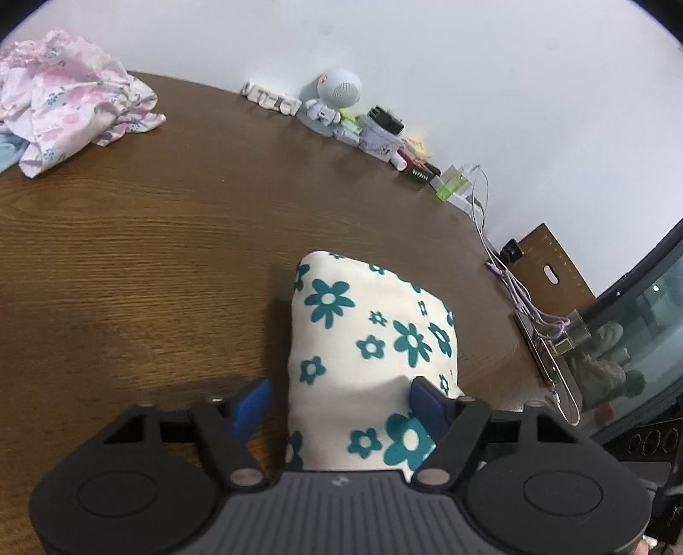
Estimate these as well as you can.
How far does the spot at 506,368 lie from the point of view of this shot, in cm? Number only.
41.0
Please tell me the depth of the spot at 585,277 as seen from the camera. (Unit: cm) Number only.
117.2
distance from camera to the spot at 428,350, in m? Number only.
0.188
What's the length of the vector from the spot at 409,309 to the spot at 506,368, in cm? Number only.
29.7
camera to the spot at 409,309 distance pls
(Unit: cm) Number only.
20.2
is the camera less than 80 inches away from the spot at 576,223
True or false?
true
